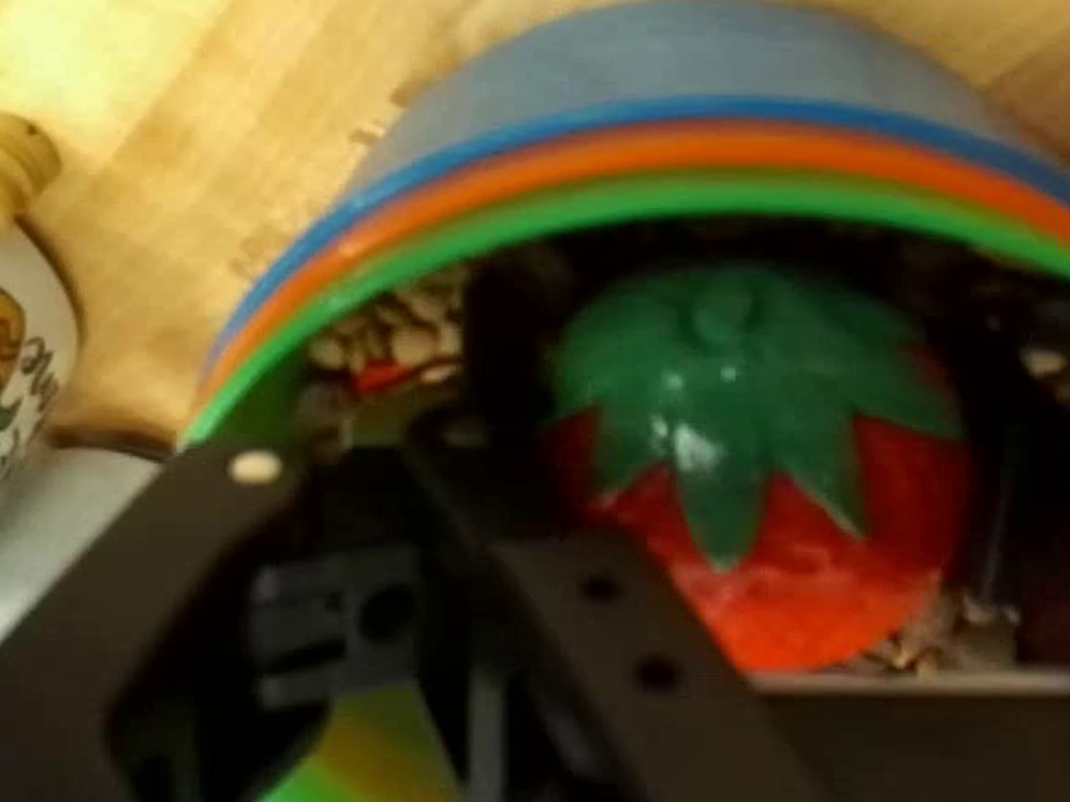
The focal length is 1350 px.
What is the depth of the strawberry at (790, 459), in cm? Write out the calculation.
True size ~ 4.7 cm
Endpoints: (618, 280), (931, 604)
Size in pixels = sqrt((931 - 618)**2 + (604 - 280)**2) = 450 px
Distance = focal length * true size / size in pixels = 1350 * 4.7 / 450 = 14.1 cm
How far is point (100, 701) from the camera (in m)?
0.088
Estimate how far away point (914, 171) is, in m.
0.122
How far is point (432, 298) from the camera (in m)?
0.155
